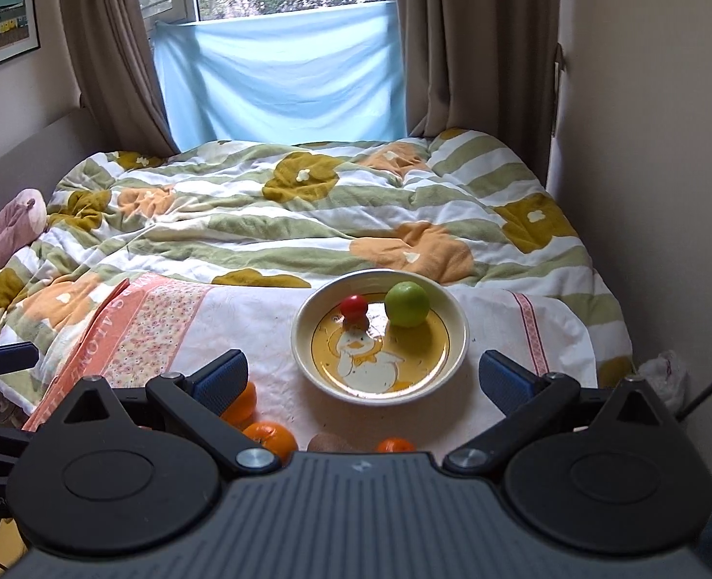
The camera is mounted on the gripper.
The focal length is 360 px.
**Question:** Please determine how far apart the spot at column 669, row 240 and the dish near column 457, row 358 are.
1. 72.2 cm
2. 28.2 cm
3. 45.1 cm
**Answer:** 1

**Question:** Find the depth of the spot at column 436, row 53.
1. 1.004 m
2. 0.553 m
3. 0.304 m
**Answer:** 1

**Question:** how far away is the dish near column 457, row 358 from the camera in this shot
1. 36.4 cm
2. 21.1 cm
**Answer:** 1

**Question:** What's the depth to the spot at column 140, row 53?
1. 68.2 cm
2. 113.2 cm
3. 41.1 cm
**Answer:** 2

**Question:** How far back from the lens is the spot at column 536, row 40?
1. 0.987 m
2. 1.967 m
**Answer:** 1

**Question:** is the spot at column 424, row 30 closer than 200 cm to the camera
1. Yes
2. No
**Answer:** 1

